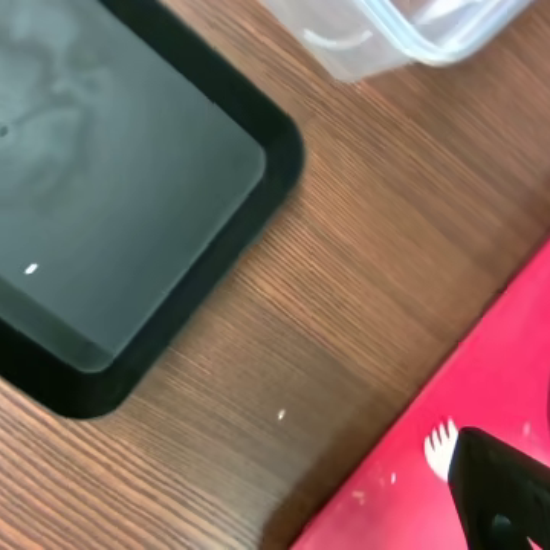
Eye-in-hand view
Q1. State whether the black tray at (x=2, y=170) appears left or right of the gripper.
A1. Left, I think.

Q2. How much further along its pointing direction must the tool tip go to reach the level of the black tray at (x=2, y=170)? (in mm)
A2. 187 mm ahead.

